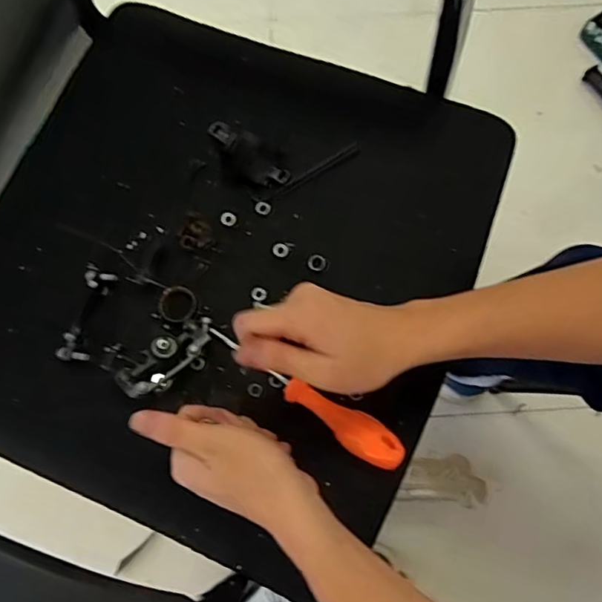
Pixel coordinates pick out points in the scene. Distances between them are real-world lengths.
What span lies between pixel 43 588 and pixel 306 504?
0.516 ft

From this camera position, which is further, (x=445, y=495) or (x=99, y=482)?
(x=445, y=495)

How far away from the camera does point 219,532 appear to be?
41.8cm

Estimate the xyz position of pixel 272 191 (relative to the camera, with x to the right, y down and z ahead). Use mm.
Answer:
(-28, -101, 503)

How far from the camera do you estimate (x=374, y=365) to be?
0.350 m

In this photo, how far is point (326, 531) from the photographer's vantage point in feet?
1.076

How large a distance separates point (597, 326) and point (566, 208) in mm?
734

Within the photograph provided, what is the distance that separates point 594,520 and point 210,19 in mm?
1105

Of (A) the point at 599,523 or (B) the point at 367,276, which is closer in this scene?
(B) the point at 367,276

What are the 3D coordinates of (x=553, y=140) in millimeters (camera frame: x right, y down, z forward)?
(466, -295, 1053)

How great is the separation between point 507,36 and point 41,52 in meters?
0.950

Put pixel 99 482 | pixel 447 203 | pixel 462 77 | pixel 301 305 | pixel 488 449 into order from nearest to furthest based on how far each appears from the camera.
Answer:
1. pixel 301 305
2. pixel 99 482
3. pixel 447 203
4. pixel 488 449
5. pixel 462 77

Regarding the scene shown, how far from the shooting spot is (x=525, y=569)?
0.842 metres

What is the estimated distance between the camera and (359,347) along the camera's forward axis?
0.347 meters

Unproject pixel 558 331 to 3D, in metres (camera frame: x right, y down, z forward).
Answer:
(0.171, 0.021, 0.370)

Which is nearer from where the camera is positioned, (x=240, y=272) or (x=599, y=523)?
(x=240, y=272)

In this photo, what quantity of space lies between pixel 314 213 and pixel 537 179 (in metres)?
0.696

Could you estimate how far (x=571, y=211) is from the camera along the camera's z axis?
1.018m

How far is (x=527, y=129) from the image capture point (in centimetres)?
105.9

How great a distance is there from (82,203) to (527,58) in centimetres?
101.3

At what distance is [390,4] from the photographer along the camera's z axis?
3.520ft

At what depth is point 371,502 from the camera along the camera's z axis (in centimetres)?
43.7

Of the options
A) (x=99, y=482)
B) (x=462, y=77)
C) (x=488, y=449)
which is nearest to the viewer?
(x=99, y=482)
